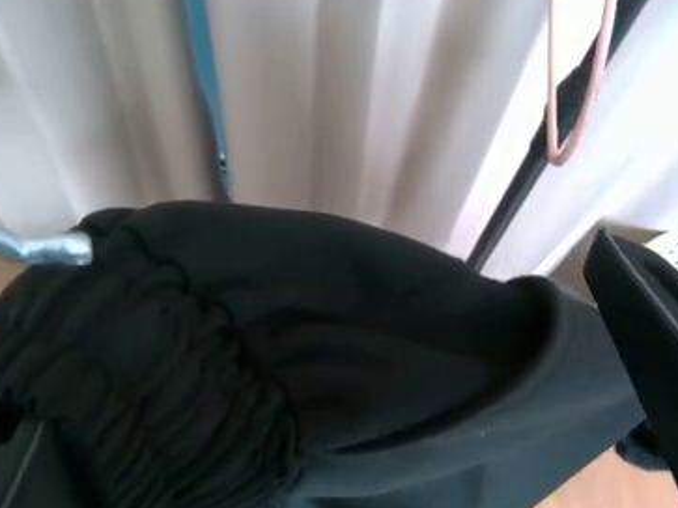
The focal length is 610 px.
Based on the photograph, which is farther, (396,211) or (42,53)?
(396,211)

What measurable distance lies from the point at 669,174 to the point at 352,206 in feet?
1.628

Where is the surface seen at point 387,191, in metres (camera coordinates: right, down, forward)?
(0.083, -0.106, 1.037)

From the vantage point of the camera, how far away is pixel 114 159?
37.59 inches

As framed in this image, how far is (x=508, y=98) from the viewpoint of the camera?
0.744m

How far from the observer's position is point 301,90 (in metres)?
0.819

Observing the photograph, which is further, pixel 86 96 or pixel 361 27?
pixel 86 96

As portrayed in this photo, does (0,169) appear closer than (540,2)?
No

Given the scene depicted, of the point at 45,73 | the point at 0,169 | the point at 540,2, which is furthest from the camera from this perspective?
the point at 0,169

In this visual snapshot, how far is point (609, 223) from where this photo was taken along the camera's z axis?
3.514 feet

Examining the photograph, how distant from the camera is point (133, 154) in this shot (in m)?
0.978

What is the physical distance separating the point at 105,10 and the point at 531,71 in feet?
1.605

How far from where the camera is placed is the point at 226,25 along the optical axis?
66.7 centimetres

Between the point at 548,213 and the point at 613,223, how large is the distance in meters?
0.126

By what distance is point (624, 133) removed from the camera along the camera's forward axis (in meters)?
0.837

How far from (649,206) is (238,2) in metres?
0.772

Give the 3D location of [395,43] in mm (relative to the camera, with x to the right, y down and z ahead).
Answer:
(64, -240, 699)

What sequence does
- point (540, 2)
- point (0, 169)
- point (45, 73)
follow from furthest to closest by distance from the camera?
1. point (0, 169)
2. point (45, 73)
3. point (540, 2)

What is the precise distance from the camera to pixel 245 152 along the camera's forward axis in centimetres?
87.0

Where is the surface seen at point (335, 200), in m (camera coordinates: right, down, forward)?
(-0.006, -0.087, 1.006)

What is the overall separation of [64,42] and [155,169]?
283 millimetres

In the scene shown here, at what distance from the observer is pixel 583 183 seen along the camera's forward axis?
37.42 inches

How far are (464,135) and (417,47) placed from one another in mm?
157
